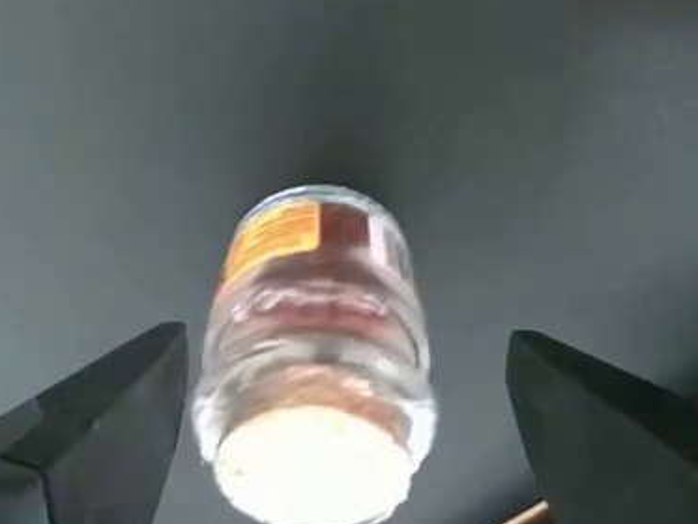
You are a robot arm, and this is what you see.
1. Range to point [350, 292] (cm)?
10 centimeters or so.
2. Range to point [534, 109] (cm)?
12 centimeters or so.
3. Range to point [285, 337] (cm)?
9 centimeters or so.
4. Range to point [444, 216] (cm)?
13 centimeters or so.
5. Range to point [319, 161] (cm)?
12 centimeters or so.
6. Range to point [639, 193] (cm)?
13 centimeters or so.
